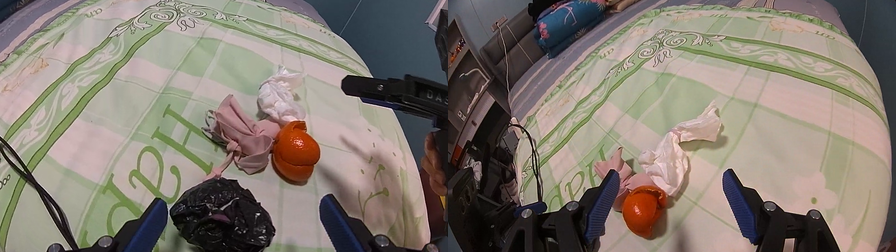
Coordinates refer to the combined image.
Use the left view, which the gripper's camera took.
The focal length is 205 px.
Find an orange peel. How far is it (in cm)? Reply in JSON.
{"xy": [296, 153], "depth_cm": 19.5}
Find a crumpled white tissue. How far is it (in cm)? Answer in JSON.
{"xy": [280, 98], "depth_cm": 24.6}
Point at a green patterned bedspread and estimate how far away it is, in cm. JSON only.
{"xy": [117, 103], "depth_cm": 21.2}
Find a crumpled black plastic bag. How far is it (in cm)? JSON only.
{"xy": [223, 221], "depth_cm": 12.2}
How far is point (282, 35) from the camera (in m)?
0.456
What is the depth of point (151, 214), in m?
0.095
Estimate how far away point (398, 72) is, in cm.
78.9
